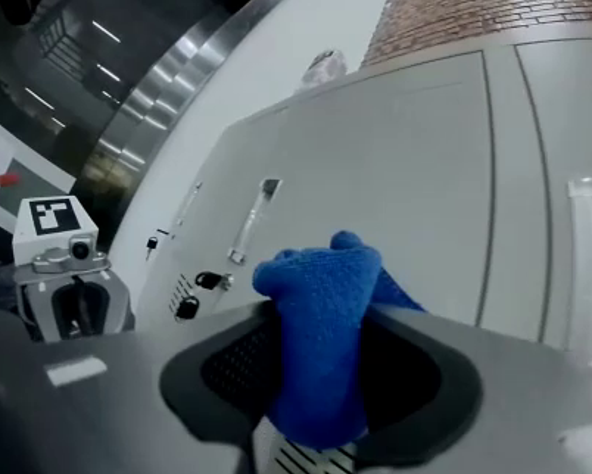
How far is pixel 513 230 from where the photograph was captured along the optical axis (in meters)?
0.088

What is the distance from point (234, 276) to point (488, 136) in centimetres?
26.8

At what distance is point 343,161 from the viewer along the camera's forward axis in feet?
0.649

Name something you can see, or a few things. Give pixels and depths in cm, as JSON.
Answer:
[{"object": "cloth", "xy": [324, 278], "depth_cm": 9.2}]

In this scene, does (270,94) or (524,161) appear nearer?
(524,161)

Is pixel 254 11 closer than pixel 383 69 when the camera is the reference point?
No

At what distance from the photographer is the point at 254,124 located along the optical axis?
0.411 metres

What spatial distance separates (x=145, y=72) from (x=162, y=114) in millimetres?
306

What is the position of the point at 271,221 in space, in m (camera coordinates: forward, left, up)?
(0.241, 0.026, 0.016)

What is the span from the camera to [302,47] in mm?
711

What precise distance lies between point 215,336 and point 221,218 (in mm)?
278

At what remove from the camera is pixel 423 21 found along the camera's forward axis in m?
0.770

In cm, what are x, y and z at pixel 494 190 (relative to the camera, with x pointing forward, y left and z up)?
(10.0, -11.7, 2.3)

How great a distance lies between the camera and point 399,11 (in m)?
0.953

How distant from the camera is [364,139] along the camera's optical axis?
0.189 m

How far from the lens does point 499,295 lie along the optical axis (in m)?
0.086

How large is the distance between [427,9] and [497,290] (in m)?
1.716

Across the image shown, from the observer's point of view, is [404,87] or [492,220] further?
[404,87]
